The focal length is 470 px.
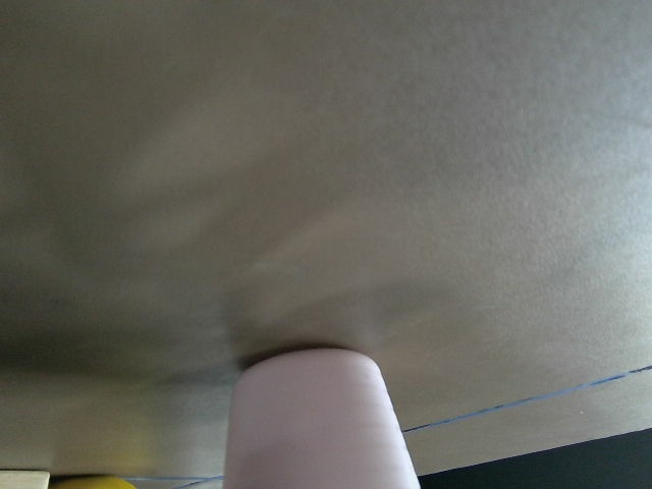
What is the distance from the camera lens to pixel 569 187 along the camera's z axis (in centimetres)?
10.4

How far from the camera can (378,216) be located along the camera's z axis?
0.104 m

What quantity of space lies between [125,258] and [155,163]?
0.033m

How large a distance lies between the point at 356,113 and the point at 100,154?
42 millimetres

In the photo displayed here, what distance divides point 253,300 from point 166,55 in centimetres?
7.8

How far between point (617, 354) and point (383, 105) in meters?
0.230

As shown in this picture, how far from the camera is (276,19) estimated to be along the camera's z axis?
6.2cm

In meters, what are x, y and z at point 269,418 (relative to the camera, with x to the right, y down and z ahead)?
(-0.019, 0.056, 0.151)

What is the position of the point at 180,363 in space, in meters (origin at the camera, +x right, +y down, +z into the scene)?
(-0.051, 0.042, 0.164)

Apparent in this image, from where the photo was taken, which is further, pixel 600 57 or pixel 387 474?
pixel 387 474

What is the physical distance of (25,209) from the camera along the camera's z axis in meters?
0.086

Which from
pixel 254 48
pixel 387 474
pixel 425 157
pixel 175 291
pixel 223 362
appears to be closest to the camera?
pixel 254 48

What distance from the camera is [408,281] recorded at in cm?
13.4

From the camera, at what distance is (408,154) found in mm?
88

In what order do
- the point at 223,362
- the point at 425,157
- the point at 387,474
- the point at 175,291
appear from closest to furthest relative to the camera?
the point at 425,157 < the point at 175,291 < the point at 387,474 < the point at 223,362

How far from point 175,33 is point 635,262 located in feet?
0.476

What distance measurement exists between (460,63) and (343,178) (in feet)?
0.098

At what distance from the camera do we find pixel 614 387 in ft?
1.043

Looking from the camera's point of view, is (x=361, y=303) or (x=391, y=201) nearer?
(x=391, y=201)

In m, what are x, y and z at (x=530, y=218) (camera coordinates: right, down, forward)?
(0.049, -0.006, 0.114)

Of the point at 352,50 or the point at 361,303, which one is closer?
the point at 352,50

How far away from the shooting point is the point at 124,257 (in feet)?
0.340

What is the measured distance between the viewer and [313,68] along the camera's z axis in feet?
0.226
